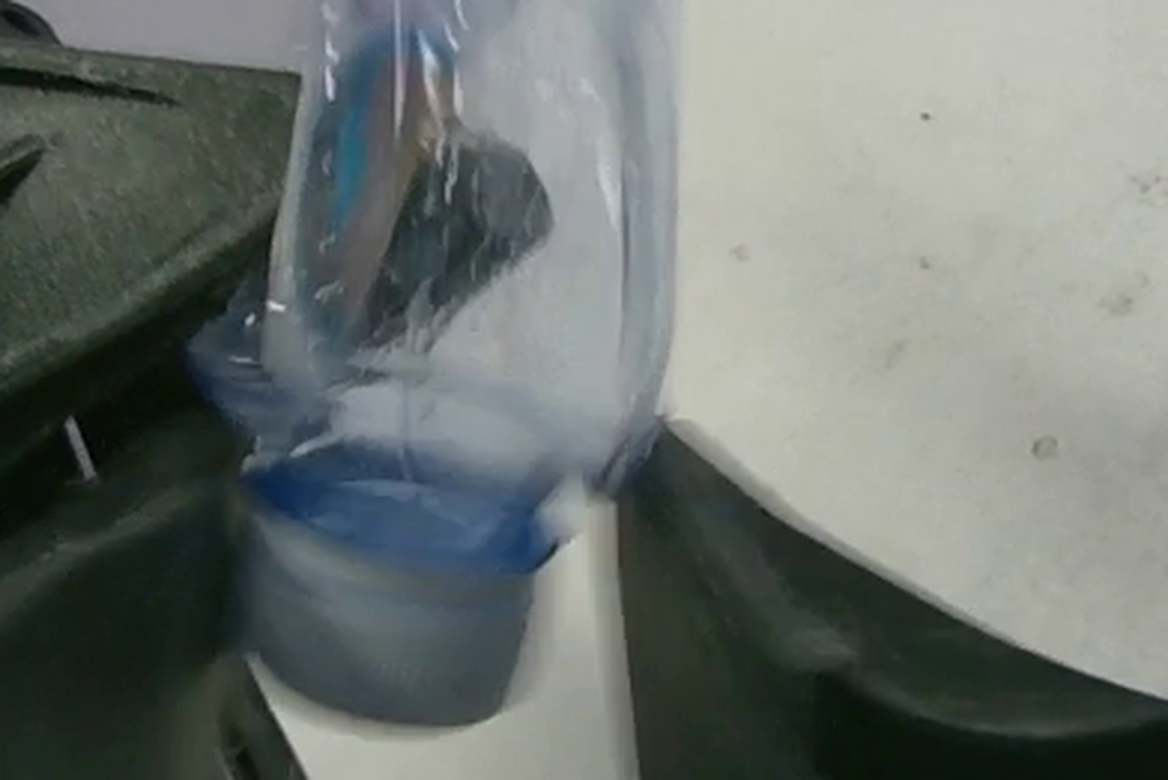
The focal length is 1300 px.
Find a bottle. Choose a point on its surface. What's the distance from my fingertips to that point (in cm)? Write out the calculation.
Where the fingertips would meet: pixel (427, 438), depth ≈ 14.9 cm
Bottle: pixel (431, 372), depth ≈ 11.1 cm
Forward = object depth - fingertip depth = 11.1 - 14.9 = -3.8 cm
Right of the fingertips ≈ 0.1 cm
Down from the fingertips ≈ -1.0 cm
Distance = √(forward² + right² + down²) = √((-3.8)² + 0.1² + (-1.0)²) = 3.9 cm
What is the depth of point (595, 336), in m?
0.112
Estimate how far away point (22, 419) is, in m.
0.128
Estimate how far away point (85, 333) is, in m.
0.125
